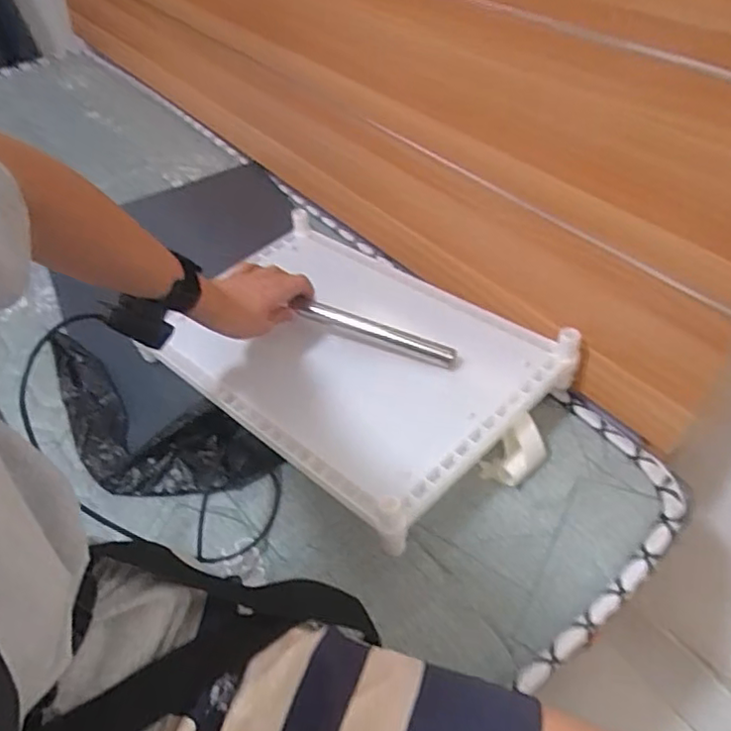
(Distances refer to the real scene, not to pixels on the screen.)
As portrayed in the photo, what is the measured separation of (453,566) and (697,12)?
48.5cm

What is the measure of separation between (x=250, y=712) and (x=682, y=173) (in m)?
0.524

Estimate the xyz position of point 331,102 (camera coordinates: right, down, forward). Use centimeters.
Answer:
(-4.7, -35.2, 87.3)

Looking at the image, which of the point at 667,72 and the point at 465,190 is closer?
the point at 667,72

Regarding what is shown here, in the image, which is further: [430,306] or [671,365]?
[430,306]

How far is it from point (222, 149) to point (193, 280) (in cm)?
68.0

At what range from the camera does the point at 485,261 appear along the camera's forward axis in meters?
0.756

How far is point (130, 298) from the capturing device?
568mm

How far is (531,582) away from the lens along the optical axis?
22.17 inches

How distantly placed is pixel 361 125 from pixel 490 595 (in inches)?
23.91

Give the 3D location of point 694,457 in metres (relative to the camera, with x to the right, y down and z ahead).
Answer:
(0.346, 0.099, 0.660)

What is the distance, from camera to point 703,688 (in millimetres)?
877

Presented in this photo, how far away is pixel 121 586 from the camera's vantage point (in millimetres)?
399

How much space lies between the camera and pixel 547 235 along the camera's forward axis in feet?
2.178

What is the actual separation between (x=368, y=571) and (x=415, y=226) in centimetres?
45.8

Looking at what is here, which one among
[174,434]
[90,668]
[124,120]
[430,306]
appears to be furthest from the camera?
[124,120]

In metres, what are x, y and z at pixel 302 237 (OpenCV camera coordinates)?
(-0.086, -0.171, 0.862)

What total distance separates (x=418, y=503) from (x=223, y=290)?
11.30 inches

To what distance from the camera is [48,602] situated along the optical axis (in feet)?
0.971

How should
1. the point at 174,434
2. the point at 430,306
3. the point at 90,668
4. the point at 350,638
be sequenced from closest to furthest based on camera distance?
1. the point at 90,668
2. the point at 350,638
3. the point at 174,434
4. the point at 430,306

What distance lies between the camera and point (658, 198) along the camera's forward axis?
556 mm

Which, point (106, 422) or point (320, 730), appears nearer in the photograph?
point (320, 730)

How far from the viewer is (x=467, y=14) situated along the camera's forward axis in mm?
653
